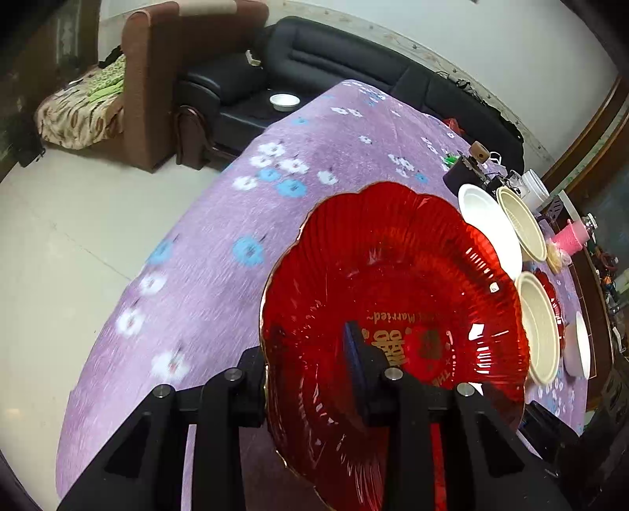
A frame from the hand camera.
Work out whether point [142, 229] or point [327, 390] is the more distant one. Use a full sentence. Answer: Between point [142, 229] and point [327, 390], the more distant from the lens is point [142, 229].
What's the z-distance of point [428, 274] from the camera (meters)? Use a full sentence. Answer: Seen from the camera, point [428, 274] lies at a depth of 0.174 metres.
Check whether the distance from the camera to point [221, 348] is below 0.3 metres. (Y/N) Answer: Y
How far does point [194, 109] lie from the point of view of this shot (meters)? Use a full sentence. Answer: In camera coordinates, point [194, 109] has a depth of 0.864 metres.
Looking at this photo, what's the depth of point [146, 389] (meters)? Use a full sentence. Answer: The depth of point [146, 389] is 0.099 metres.
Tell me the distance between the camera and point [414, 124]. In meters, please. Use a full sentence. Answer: The distance from the camera to point [414, 124] comes out to 0.435 metres.
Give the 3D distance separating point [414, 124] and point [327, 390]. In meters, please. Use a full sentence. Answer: distance from point [414, 124] to point [327, 390] is roughly 0.537 metres
